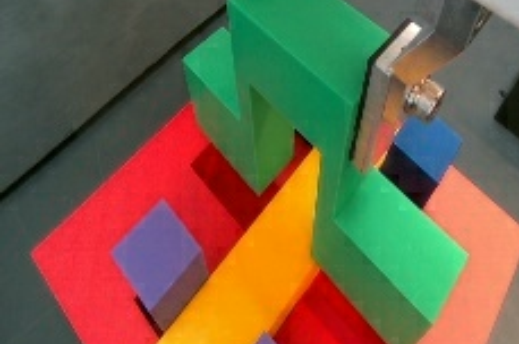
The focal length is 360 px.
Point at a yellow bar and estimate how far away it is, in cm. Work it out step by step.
Position in the image: (268, 270)
Edge pixels: (214, 273), (281, 318)
Apparent size = √((281 − 214)² + (318 − 273)²) = 81 px
Physical size ≈ 3.9 cm
Distance = focal length × physical size / apparent size = 360 × 3.9 / 81 = 17.3 cm
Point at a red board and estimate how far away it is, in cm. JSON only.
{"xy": [75, 261], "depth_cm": 21.4}
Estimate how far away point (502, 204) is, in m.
0.309
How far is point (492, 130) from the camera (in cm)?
34.5
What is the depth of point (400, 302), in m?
0.151
